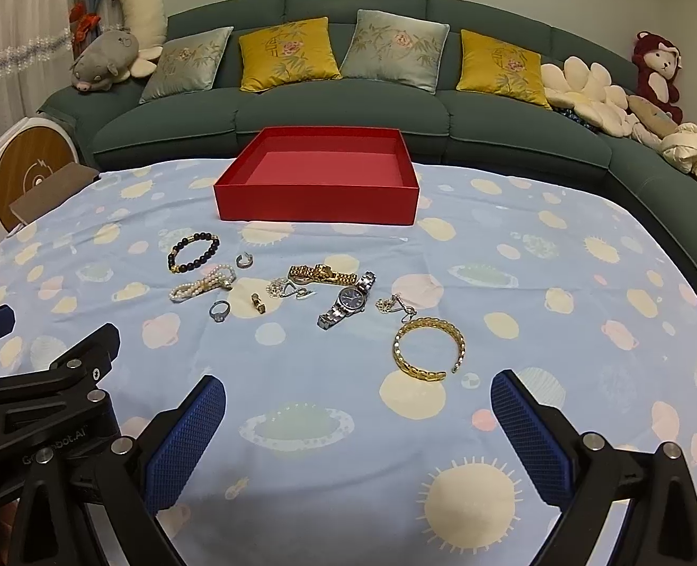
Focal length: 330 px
What distance separates the light blue planet-print cloth at pixel <566, 306> from the camera (cm)? Digits only.
28.0

The silver watch at pixel <347, 301> or the empty red box at pixel <318, 200>, farther from camera?
empty red box

What's the z-distance of the gold watch at pixel <320, 273> from the camera (cm)? Digits only.
30.1

Looking at this photo, what's the depth of the point at <106, 150> (cm)? Digits only.
96.9

